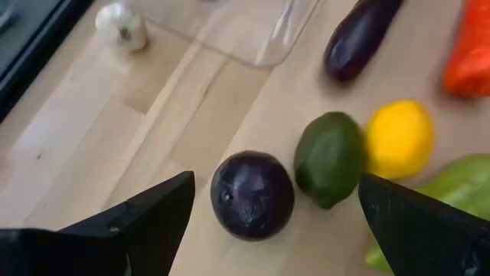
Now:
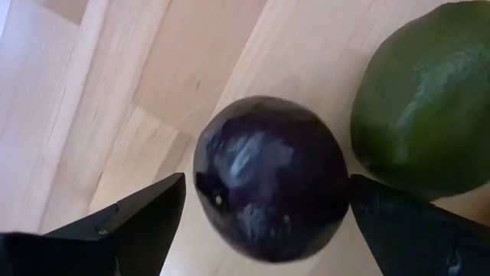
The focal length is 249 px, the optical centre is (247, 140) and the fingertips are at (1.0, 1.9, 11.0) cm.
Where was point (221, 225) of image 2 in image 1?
[226, 217]
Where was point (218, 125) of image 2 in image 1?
[225, 162]
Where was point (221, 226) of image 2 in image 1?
[226, 218]
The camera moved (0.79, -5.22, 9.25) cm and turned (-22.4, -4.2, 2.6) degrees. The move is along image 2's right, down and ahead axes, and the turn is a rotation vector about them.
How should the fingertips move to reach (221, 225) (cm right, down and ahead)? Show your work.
Same point in image 1: (226, 217)
Lens distortion: small
Corrected for the turn = (226, 217) rotated by (22.4, 4.2, -2.6) degrees = (246, 118)
Shift in y = 118 − 225 = -107 px
Pixels from centre = 118 − 140 = -22 px
Depth = (focal length × move down − pixels from centre × move ahead) ÷ shift = (249 × (-5.22) − (-22) × 9.25) ÷ (-107) = (-1299.78 − (-203.5)) ÷ (-107) = -1096.28 ÷ (-107) = 10.2 cm
Right of the camera = (x − centre x) × depth ÷ focal length = (221 − 247) × 10.2 ÷ 249 = -1.1 cm
Down from the camera = (y − centre y) × depth ÷ focal length = (225 − 140) × 10.2 ÷ 249 = 3.5 cm
From the fingertips = (right, down, depth) − fingertips = (-1.1, 3.5, 10.2) − (1.0, 1.9, 11.0) = (-2.1, 1.6, -0.8) cm
Would closing now pinch that exact spot? maybe
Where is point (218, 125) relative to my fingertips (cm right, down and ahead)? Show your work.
Same point in image 1: (225, 162)
Lens distortion: small
Corrected for the turn = (225, 162) rotated by (22.4, 4.2, -2.6) degrees = (242, 63)
Shift in y = 63 − 125 = -62 px
Pixels from centre = 63 − 140 = -77 px
Depth = (focal length × move down − pixels from centre × move ahead) ÷ shift = (249 × (-5.22) − (-77) × 9.25) ÷ (-62) = (-1299.78 − (-712.25)) ÷ (-62) = -587.53 ÷ (-62) = 9.5 cm
Right of the camera = (x − centre x) × depth ÷ focal length = (218 − 247) × 9.5 ÷ 249 = -1.1 cm
Down from the camera = (y − centre y) × depth ÷ focal length = (125 − 140) × 9.5 ÷ 249 = -0.6 cm
From the fingertips = (right, down, depth) − fingertips = (-1.1, -0.6, 9.5) − (1.0, 1.9, 11.0) = (-2.1, -2.5, -1.5) cm
Would closing now pinch that exact spot? no
